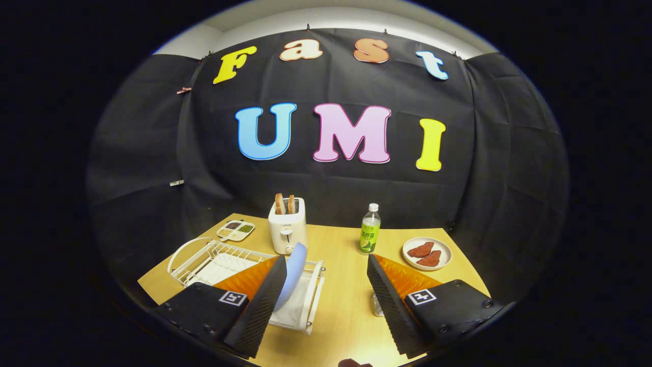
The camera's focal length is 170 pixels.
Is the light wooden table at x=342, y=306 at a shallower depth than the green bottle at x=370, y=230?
Yes
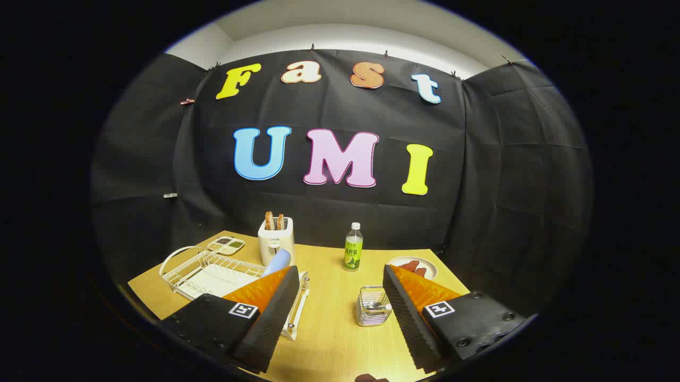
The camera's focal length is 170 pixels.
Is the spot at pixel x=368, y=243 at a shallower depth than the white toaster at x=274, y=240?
No
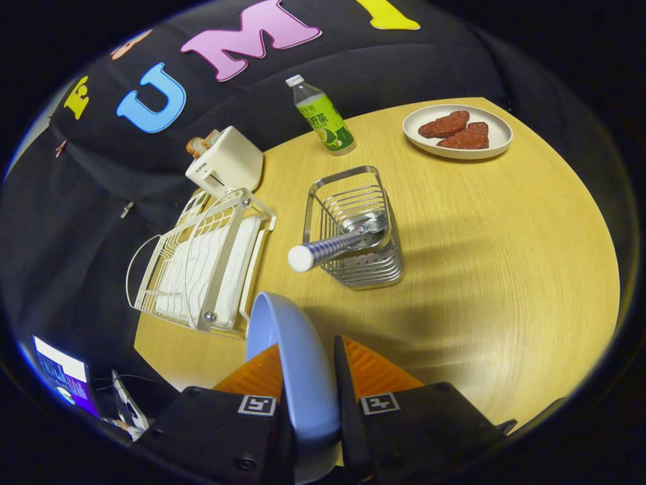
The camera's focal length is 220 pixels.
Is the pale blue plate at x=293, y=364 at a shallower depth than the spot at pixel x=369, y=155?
Yes
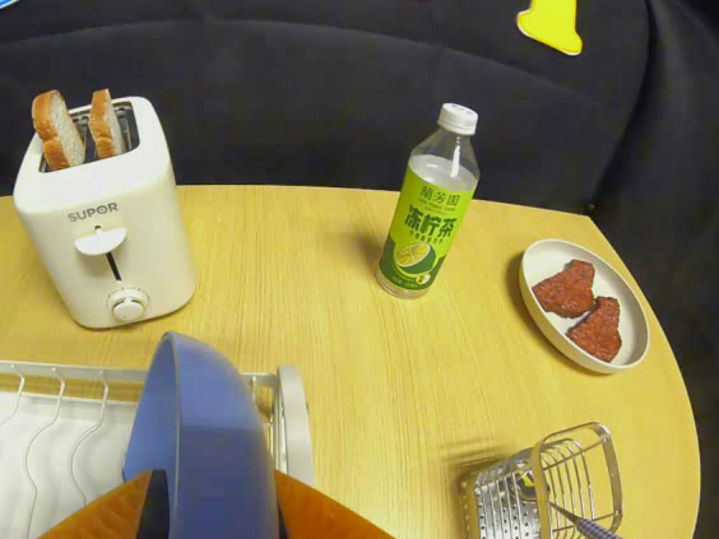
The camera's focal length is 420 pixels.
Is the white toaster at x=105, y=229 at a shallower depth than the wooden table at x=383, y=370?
Yes
